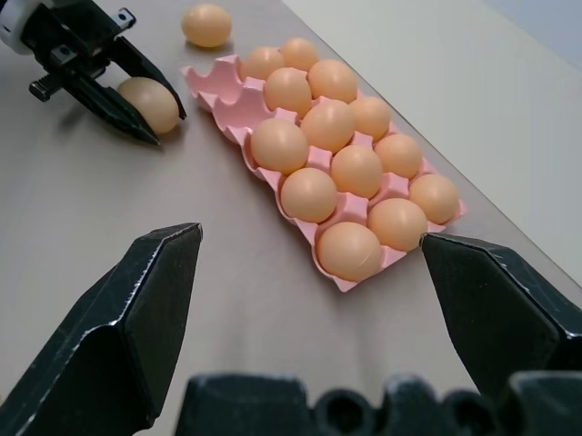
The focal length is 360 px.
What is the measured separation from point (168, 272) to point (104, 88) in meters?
0.23

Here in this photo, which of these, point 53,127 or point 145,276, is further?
point 53,127

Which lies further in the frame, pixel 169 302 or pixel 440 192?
pixel 440 192

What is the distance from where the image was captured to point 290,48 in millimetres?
329

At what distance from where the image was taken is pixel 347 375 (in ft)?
0.70

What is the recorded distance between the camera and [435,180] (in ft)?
0.88

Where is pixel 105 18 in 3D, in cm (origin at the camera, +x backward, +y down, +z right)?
(-24.6, -13.8, -12.6)

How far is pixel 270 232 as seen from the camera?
10.33 inches

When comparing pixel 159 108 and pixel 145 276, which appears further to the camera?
pixel 159 108

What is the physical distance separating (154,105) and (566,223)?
38.1cm

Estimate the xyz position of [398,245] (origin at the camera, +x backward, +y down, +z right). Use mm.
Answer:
(-241, 19, 75)

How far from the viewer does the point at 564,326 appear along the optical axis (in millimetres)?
58

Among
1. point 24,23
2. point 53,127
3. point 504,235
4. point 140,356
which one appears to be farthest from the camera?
point 504,235

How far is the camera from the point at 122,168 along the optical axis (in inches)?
10.35

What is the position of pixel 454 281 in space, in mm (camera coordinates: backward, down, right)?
(-86, 15, 40)

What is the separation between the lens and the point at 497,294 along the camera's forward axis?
7.0 cm

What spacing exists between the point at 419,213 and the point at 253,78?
0.575 feet

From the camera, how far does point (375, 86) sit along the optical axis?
0.40 metres

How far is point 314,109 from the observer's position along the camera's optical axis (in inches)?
10.98

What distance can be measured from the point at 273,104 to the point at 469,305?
9.66 inches

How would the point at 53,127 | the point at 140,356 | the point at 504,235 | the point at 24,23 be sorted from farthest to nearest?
the point at 504,235 > the point at 53,127 > the point at 24,23 > the point at 140,356

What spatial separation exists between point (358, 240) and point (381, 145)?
0.10 metres

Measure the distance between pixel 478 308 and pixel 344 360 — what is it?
0.16 m
